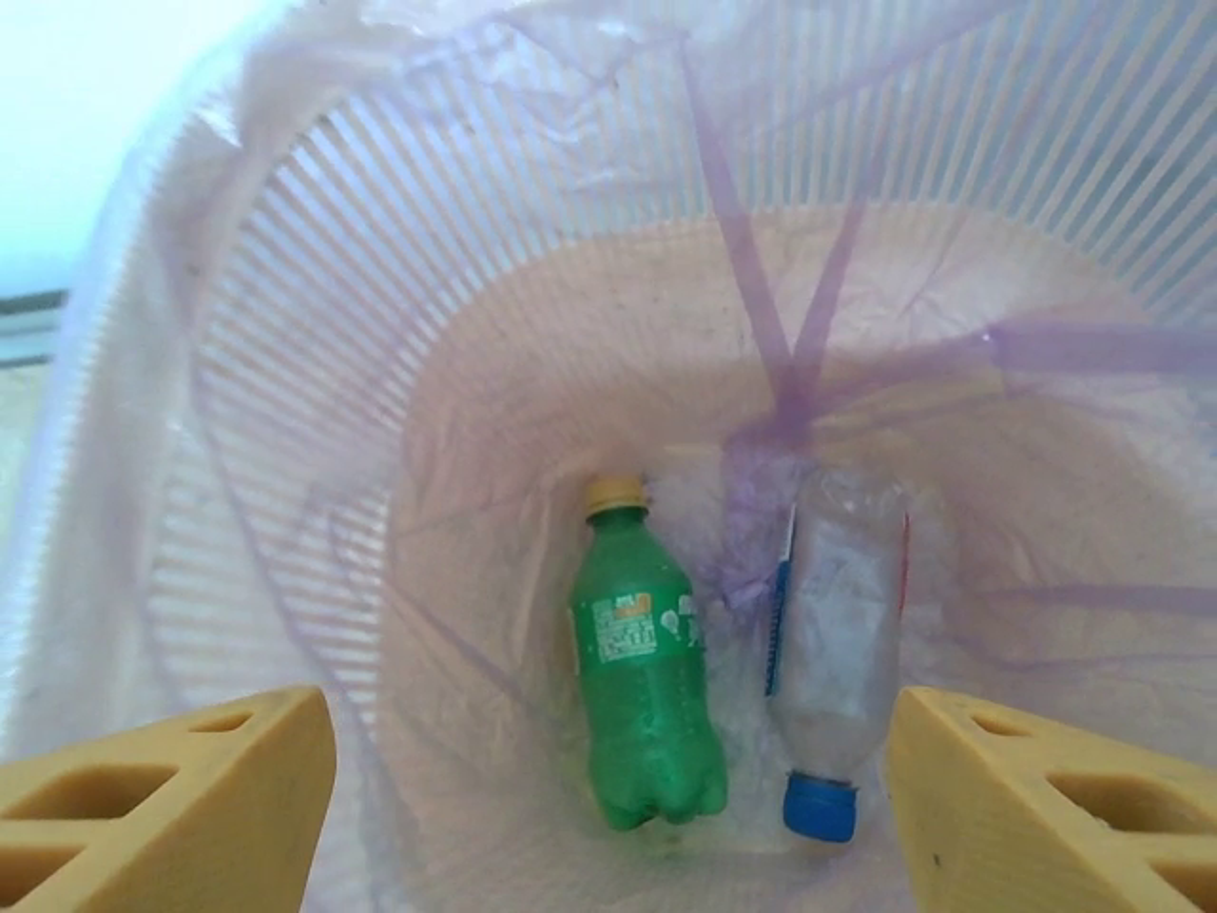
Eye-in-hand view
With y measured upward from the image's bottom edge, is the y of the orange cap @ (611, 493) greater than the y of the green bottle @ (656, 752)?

Yes

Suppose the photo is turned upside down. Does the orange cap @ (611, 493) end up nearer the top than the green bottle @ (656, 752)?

No

